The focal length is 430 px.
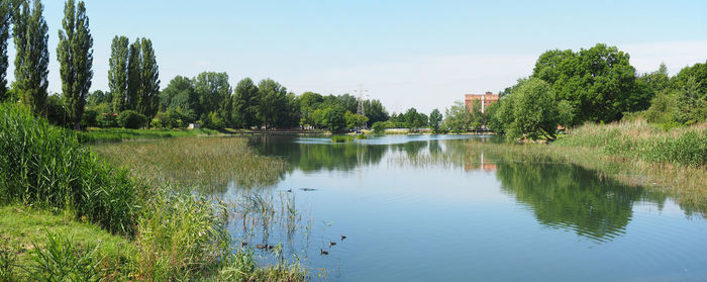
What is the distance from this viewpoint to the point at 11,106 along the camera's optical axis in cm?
1128

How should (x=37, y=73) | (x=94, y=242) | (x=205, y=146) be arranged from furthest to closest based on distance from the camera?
1. (x=37, y=73)
2. (x=205, y=146)
3. (x=94, y=242)

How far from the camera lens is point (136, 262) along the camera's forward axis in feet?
23.5

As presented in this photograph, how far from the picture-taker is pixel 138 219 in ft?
30.0

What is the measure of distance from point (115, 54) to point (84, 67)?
15686mm

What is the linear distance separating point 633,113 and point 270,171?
4655cm

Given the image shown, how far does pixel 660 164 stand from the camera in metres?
23.1

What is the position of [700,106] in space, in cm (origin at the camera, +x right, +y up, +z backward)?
(3197, 316, -4000)

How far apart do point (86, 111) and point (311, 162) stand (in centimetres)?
3659

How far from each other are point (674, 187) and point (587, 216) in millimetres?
6877

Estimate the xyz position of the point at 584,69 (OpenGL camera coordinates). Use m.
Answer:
(28.78, 8.94, -54.12)

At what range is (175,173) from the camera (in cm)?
2022

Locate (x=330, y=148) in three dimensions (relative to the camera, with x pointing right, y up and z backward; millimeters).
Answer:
(-2554, -795, -48781)

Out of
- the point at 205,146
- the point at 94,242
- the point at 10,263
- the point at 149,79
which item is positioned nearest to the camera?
the point at 10,263

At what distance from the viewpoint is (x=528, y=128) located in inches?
1902

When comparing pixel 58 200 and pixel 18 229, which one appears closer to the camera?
pixel 18 229

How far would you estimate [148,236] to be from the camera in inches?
307

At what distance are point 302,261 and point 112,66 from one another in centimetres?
6366

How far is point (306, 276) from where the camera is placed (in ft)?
28.3

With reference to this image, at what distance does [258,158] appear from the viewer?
2906 cm

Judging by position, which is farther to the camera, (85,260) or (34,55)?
(34,55)

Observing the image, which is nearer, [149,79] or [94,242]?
[94,242]

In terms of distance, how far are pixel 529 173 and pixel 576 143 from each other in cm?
1715
